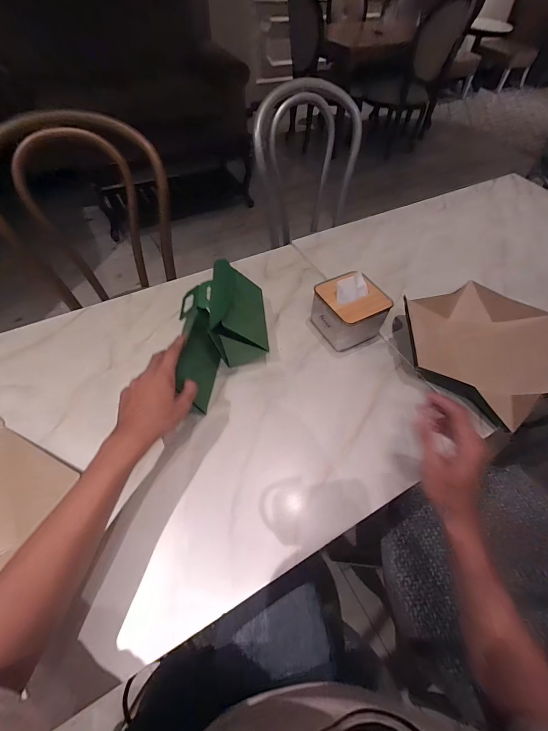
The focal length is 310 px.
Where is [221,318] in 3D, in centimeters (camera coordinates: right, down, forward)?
(-8.3, -7.3, 49.0)

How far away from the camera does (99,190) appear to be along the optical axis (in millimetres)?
1799

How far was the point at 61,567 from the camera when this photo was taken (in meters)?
0.30

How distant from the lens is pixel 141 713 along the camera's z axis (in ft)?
1.33

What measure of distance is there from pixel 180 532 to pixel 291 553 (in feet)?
0.49

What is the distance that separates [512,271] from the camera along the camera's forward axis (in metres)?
0.73

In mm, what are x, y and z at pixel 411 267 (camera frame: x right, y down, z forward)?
(330, -235, 749)

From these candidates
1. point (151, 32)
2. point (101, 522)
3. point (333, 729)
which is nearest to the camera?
point (333, 729)

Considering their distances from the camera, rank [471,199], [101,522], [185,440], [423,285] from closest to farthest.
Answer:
[101,522] < [185,440] < [423,285] < [471,199]

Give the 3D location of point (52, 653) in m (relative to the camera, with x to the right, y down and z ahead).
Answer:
(-0.238, 0.311, 0.336)

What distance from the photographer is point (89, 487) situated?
0.34 metres

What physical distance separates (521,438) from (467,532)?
1.25m

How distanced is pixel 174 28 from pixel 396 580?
2901mm

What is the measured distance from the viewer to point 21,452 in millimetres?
469

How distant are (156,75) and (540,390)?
9.176 feet

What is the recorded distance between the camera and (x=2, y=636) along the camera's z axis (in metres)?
0.26

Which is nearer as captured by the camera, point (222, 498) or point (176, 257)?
point (222, 498)

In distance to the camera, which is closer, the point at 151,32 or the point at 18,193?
the point at 18,193

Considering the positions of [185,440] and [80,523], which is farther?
[185,440]

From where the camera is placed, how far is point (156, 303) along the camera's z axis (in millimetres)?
652

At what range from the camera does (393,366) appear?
585mm

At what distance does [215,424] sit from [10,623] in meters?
0.30

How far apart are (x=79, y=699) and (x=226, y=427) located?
0.33 metres
